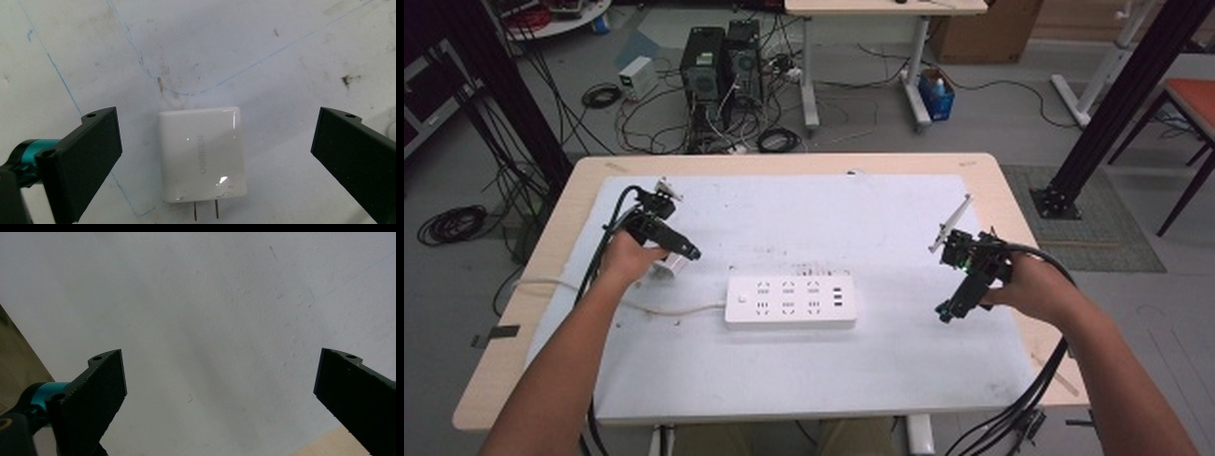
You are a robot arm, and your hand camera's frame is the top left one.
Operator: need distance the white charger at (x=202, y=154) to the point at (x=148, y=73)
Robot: 0.067 meters.
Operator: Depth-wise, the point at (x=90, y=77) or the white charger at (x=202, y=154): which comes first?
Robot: The white charger at (x=202, y=154).
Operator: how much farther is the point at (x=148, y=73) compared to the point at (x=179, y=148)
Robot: 0.029 meters.
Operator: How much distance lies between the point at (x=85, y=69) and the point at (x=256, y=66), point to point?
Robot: 0.116 meters.
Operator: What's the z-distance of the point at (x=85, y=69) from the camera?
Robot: 0.136 meters.
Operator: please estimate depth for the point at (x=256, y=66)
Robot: 0.137 meters.
